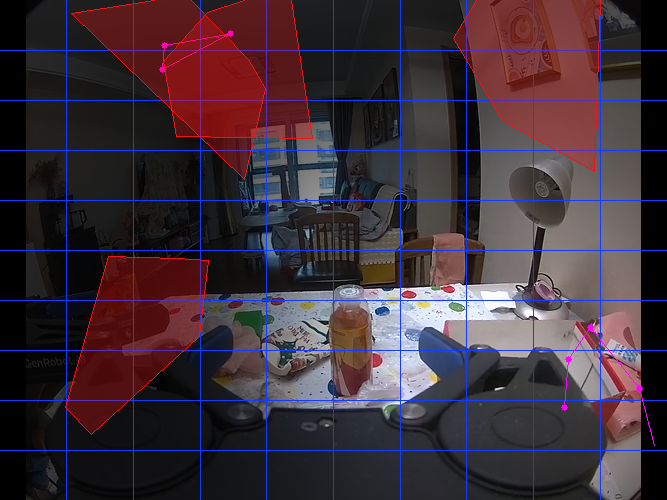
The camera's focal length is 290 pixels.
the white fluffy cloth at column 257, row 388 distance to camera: 40.7 cm
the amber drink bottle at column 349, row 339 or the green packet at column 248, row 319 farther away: The green packet
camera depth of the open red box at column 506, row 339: 41.7 cm
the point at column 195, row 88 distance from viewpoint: 332.0 cm
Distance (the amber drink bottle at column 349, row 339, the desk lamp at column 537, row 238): 56.3 cm
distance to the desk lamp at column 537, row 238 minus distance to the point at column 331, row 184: -433.3 cm
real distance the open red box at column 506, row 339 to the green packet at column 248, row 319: 54.7 cm
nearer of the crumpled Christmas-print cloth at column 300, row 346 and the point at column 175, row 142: The crumpled Christmas-print cloth at column 300, row 346
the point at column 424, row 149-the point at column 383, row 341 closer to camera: The point at column 383, row 341
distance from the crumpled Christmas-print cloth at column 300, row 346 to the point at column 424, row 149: 193.9 cm
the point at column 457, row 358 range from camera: 9.9 cm
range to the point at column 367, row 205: 314.3 cm
